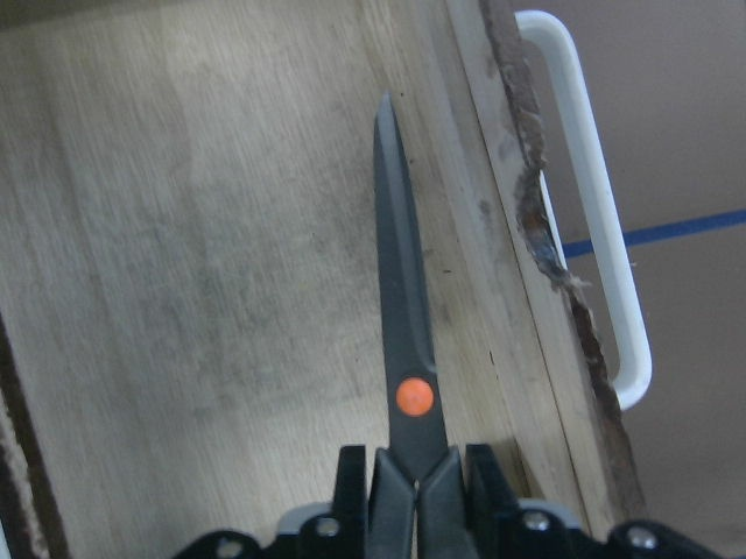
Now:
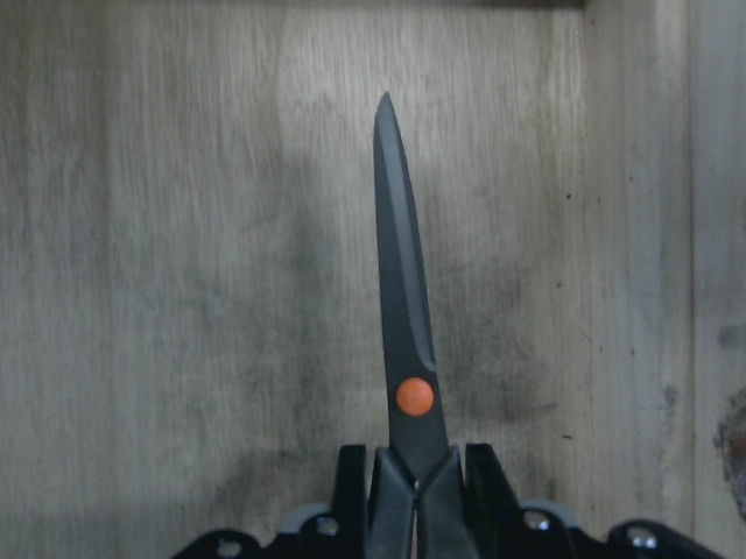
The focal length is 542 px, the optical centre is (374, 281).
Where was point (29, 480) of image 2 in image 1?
[65, 383]
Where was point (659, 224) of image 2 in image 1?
[446, 91]
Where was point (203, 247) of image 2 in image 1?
[144, 192]
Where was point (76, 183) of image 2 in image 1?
[44, 167]
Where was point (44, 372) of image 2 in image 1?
[56, 304]
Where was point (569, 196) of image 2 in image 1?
[402, 93]
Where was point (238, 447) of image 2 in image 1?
[206, 328]
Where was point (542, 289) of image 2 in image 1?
hidden
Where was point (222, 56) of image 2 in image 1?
[122, 53]
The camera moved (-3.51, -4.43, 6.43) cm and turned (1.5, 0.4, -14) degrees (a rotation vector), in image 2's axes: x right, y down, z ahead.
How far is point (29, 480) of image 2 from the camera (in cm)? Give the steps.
Same point in image 1: (65, 383)
Lens distortion: small
Without the rotation = (65, 383) rotated by (-1.5, -0.4, 14) degrees = (42, 319)
Disparity in y = 319 - 480 = -161 px
Pixels from centre = 319 - 281 = 38 px
Depth = (focal length · move down - pixels from centre · move ahead) / disparity = (542 · (-4.43) - 38 · 6.43) / (-161) = (-2401.06 - 244.34) / (-161) = -2645.4 / (-161) = 16.4 cm
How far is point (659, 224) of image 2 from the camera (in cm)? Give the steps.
Same point in image 1: (446, 91)
Lens distortion: small
Without the rotation = (446, 91) rotated by (-1.5, -0.4, 14) degrees = (483, 129)
Disparity in x = 483 - 659 = -176 px
Pixels from centre = 483 - 374 = 109 px
Depth = (focal length · move right - pixels from centre · move ahead) / disparity = (542 · (-3.51) - 109 · 6.43) / (-176) = (-1902.42 - 700.87) / (-176) = -2603.29 / (-176) = 14.8 cm
